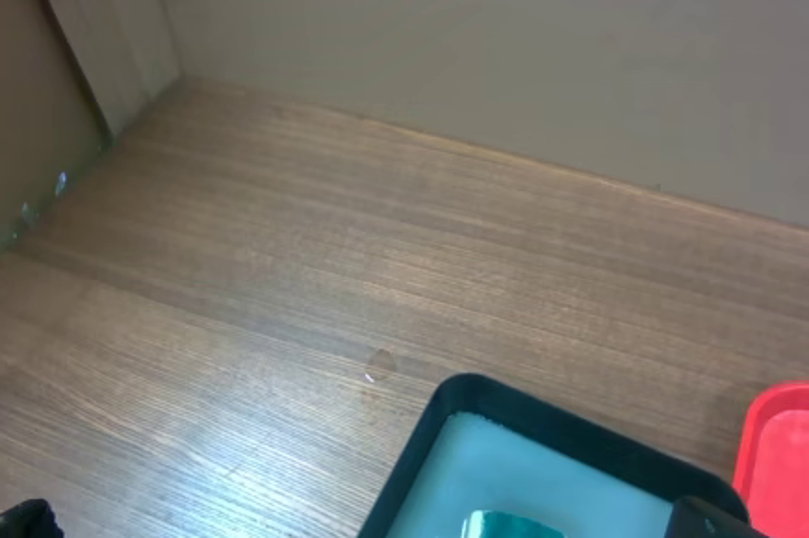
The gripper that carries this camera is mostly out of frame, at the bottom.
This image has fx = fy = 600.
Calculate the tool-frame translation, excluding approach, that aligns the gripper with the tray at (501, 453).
It's 9.0 centimetres to the right and 18.1 centimetres down in the gripper's frame.
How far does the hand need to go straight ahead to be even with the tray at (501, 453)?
Around 24.6 centimetres forward.
